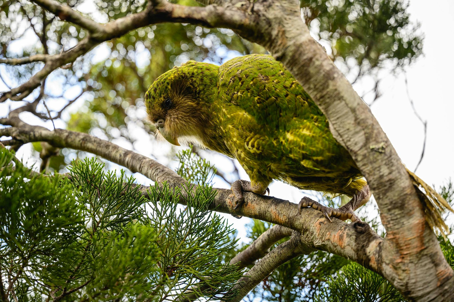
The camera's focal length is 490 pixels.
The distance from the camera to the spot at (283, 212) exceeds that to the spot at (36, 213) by 17.8 cm.
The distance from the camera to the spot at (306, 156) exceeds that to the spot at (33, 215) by 18.0 cm.
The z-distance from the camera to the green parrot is 83.5 cm.
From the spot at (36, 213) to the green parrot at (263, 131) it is 39.4 cm.
